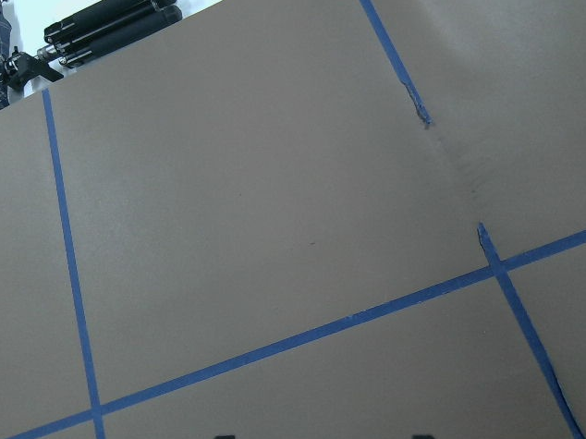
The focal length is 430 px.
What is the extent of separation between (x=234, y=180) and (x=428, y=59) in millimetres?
232

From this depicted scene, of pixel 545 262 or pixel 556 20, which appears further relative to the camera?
pixel 556 20

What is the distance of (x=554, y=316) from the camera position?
1.149 feet

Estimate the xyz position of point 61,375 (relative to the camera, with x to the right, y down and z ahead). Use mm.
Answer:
(-242, 163, 447)

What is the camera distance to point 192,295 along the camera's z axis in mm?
433

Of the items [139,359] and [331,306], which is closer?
[331,306]

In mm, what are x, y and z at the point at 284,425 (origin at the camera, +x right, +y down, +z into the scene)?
(-8, 183, 381)

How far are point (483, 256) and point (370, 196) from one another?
0.114 metres

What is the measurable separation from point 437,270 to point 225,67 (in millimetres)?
321

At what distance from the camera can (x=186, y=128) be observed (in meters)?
0.485

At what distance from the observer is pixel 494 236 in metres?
0.377

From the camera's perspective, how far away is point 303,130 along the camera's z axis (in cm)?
44.8

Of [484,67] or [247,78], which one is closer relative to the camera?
[484,67]

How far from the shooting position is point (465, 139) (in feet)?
1.327

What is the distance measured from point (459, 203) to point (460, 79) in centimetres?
12.6

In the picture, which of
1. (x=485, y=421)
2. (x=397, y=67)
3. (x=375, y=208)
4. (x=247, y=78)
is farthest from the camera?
(x=247, y=78)

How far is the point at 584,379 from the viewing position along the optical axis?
0.334 m

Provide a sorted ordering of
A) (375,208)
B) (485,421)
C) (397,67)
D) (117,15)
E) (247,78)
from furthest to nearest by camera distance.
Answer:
(117,15)
(247,78)
(397,67)
(375,208)
(485,421)

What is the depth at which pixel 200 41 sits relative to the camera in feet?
1.674

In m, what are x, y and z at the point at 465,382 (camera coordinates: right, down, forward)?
(0.143, 0.135, 0.354)

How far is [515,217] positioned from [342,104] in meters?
0.197

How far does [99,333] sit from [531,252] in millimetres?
424

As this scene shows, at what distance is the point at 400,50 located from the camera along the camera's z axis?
0.444m
